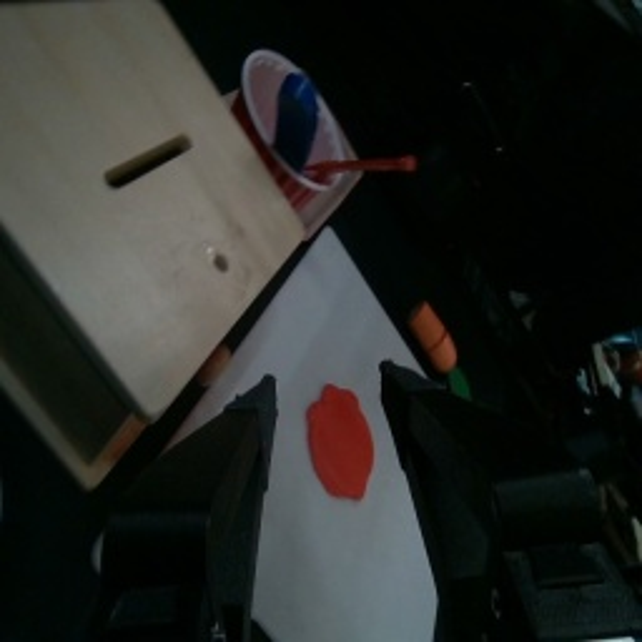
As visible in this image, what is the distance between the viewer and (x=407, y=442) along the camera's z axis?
12.4cm

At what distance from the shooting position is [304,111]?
288mm

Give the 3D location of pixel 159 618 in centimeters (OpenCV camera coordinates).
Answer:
(-2.8, 3.8, 6.6)

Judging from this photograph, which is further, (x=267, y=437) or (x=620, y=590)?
(x=267, y=437)

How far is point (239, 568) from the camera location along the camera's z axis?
4.07 inches

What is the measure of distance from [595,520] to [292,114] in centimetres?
27.0

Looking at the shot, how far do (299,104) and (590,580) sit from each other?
275mm

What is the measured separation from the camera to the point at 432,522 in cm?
10.9

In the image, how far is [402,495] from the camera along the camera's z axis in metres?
0.355

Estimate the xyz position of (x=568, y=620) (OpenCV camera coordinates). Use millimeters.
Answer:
(41, 37, 64)

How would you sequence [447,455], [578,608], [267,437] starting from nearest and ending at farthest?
[578,608], [447,455], [267,437]

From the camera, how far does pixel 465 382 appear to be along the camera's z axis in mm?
499

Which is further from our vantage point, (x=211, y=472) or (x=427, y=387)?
(x=427, y=387)

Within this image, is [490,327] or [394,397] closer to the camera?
[394,397]

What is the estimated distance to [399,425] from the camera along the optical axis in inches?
4.99

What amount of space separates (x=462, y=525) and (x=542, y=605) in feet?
0.144

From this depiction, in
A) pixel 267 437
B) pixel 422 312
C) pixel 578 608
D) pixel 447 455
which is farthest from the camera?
pixel 422 312

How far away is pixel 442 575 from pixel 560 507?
1.58 inches

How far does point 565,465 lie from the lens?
0.248 feet

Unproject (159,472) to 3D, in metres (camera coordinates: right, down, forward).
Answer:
(-0.034, 0.024, 0.083)

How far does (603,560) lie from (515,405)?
556mm

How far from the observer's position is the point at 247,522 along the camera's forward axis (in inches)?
4.35
